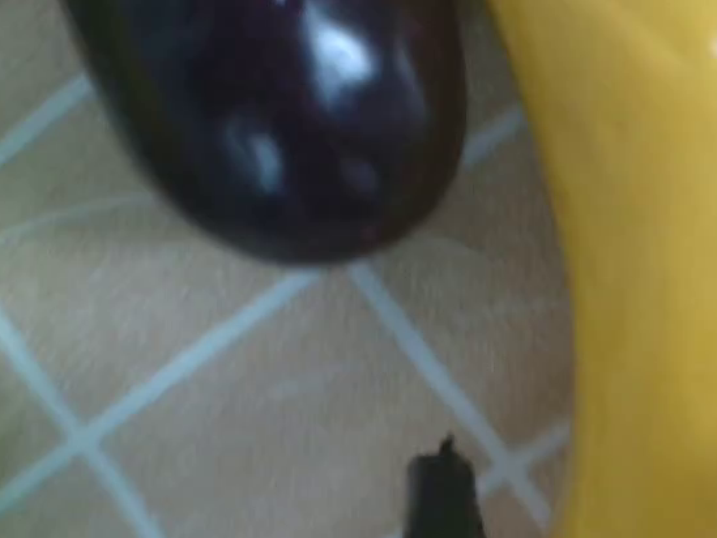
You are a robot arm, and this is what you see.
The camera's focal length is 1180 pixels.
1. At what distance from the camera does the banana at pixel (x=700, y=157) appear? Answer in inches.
about 5 inches
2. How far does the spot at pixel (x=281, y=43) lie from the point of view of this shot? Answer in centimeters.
about 13 centimeters
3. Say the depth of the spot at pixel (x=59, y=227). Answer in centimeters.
about 18 centimeters
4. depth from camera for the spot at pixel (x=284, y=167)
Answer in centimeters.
about 14 centimeters
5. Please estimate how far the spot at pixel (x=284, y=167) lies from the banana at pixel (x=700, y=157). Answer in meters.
about 0.05 meters
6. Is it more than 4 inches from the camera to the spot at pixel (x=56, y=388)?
yes
